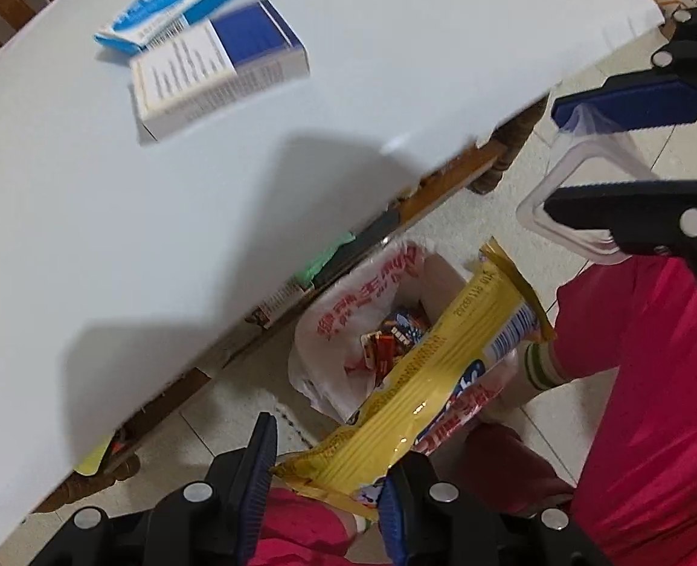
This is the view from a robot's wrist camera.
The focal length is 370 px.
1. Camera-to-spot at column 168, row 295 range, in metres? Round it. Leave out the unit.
0.15
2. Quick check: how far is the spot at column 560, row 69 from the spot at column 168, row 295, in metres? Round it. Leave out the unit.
0.26
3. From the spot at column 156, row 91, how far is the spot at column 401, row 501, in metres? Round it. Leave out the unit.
0.19
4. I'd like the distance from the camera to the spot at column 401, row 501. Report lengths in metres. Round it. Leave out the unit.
0.07
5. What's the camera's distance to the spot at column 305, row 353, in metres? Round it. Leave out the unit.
0.44
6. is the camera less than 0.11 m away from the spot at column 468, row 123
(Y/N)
N
